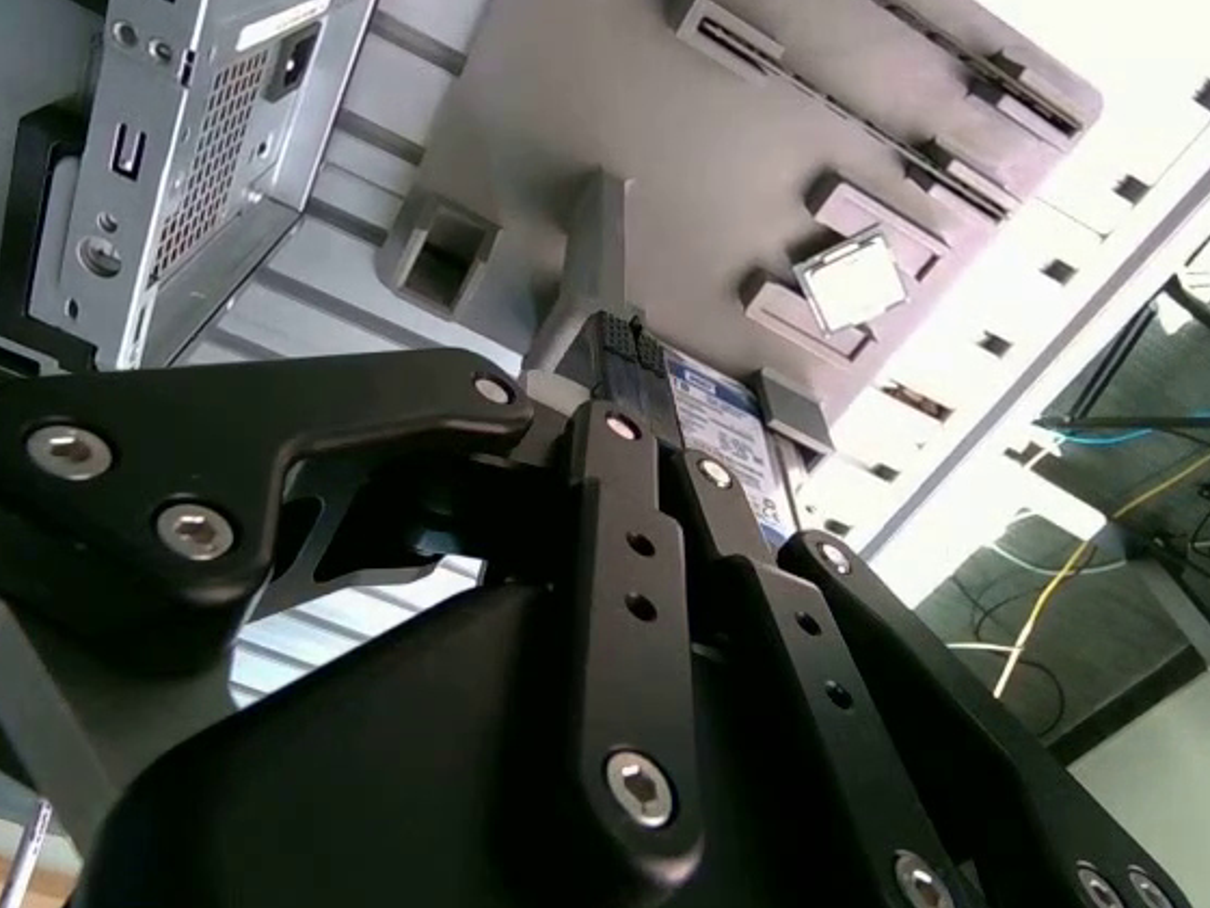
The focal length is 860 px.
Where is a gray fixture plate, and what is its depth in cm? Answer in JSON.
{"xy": [580, 83], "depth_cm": 32.4}
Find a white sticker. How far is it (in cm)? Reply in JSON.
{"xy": [258, 33], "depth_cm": 19.5}
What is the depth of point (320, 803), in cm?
5.9
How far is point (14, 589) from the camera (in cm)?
6.9
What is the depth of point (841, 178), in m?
0.33
